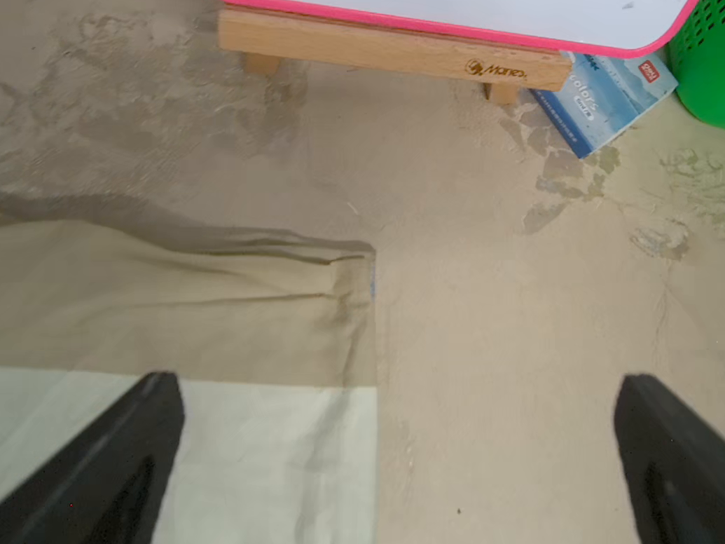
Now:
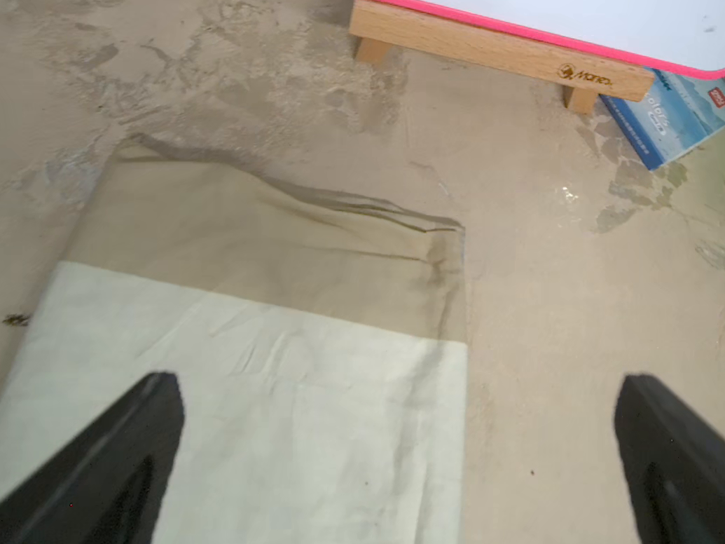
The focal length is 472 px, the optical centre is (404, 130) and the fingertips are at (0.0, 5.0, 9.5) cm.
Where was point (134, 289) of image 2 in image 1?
out of view
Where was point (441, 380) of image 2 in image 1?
[347, 433]
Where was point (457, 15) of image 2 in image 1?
[345, 15]
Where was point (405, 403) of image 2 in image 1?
[306, 465]
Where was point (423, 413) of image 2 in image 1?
[326, 475]
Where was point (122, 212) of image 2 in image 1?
out of view
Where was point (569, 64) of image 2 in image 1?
[477, 60]
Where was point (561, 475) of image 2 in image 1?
[491, 508]
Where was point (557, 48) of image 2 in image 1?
[462, 43]
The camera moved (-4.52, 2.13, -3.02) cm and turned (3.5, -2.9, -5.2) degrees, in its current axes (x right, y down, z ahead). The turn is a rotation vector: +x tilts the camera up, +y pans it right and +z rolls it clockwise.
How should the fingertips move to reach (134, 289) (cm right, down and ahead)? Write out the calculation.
Match in image 1: out of view, so can't triangulate
Depth: about 23.2 cm
Right of the camera: about -13.3 cm
Down from the camera: about 7.3 cm
Offset = (right, down, depth) - fingertips = (-13.3, 7.3, 23.2) - (0.0, 5.0, 9.5) = (-13.3, 2.3, 13.7) cm
Between the fingers? no
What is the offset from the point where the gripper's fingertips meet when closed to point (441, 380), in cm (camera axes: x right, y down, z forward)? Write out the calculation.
Match in image 1: (347, 433)
Lens distortion: small
With the camera's turn undone = (347, 433) rotated by (-3.5, 2.9, 5.2) degrees = (340, 468)
Disparity in x = 340 - 441 = -101 px
Pixels from centre = 340 - 404 = -64 px
Depth = (focal length * move right - pixels from centre * move ahead) / disparity = (472 * (-4.52) - (-64) * (-3.02)) / (-101) = (-2133.44 - 193.28) / (-101) = -2326.72 / (-101) = 23.0 cm
Right of the camera: about 1.8 cm
Down from the camera: about 11.4 cm
Offset = (right, down, depth) - fingertips = (1.8, 11.4, 23.0) - (0.0, 5.0, 9.5) = (1.8, 6.4, 13.5) cm
Between the fingers? no
